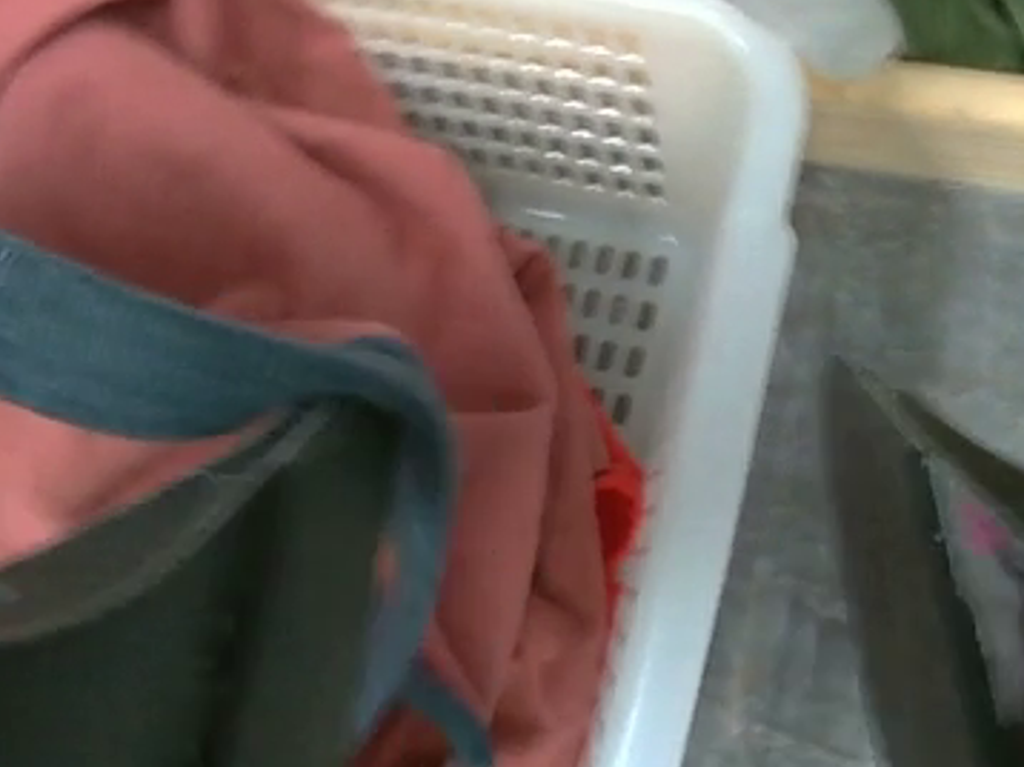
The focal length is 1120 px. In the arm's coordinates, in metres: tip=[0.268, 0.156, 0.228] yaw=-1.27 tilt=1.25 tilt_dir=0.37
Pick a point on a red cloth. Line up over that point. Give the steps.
Red cloth: pixel (15, 15)
Going straight down, the gripper lands at: (711, 502)
Offset right in the picture ≈ -0.171 m
Offset up in the picture ≈ 0.123 m
Picture right, in the arm's axes = (cos(yaw), sin(yaw)) = (cos(-1.27), sin(-1.27)) = (0.296, -0.955)
Picture up, in the arm's axes = (-sin(yaw), cos(yaw)) = (0.955, 0.296)
Move = offset right × picture right + offset up × picture up = -0.171 × (0.296, -0.955) + 0.123 × (0.955, 0.296) = (0.067, 0.200) m
New position = tip + move = (0.268, 0.156) + (0.067, 0.200) = (0.335, 0.356) m
Length of the move = √(0.067² + 0.200²) = 0.211 m
Lined up before the move (within 0.02 m)? 0.211 ≥ 0.02, so no
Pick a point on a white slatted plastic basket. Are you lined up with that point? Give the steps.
White slatted plastic basket: pixel (624, 115)
Going straight down, the gripper lands at: (711, 502)
Offset right in the picture ≈ -0.027 m
Offset up in the picture ≈ 0.120 m
Picture right, in the arm's axes = (cos(yaw), sin(yaw)) = (cos(-1.27), sin(-1.27)) = (0.296, -0.955)
Picture up, in the arm's axes = (-sin(yaw), cos(yaw)) = (0.955, 0.296)
Move = offset right × picture right + offset up × picture up = -0.027 × (0.296, -0.955) + 0.120 × (0.955, 0.296) = (0.107, 0.061) m
New position = tip + move = (0.268, 0.156) + (0.107, 0.061) = (0.375, 0.217) m
Length of the move = √(0.107² + 0.061²) = 0.123 m
Lined up (within 0.02 m)? 0.123 ≥ 0.02, so no
